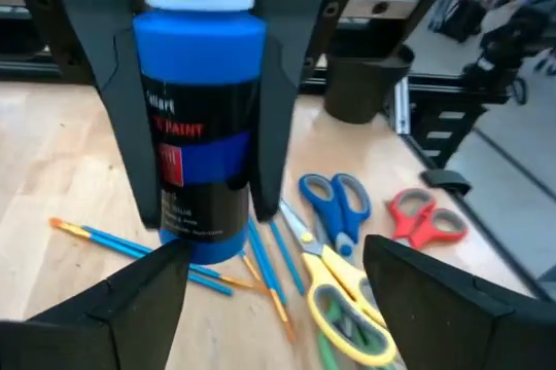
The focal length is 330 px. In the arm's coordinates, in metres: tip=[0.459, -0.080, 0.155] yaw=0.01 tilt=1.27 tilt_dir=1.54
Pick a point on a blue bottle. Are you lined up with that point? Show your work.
Blue bottle: at (197, 134)
Spot straight below the gripper: (273, 246)
Error right in the image ~ -0.027 m
Error up in the image ~ 0.003 m
Image right, in the arm's axes = (cos(yaw), sin(yaw)) = (cos(0.01), sin(0.01)) = (1.000, 0.010)
Image up, in the arm's axes = (-sin(yaw), cos(yaw)) = (-0.010, 1.000)
Move = error right * image right + error up * image up = -0.027 * (1.000, 0.010) + 0.003 * (-0.010, 1.000) = (-0.027, 0.003) m
New position = tip + move = (0.459, -0.080) + (-0.027, 0.003) = (0.432, -0.077) m
Length of the move = sqrt((-0.027)**2 + 0.003**2) = 0.027 m
Lined up (within 0.02 m)? 0.027 >= 0.02, so no
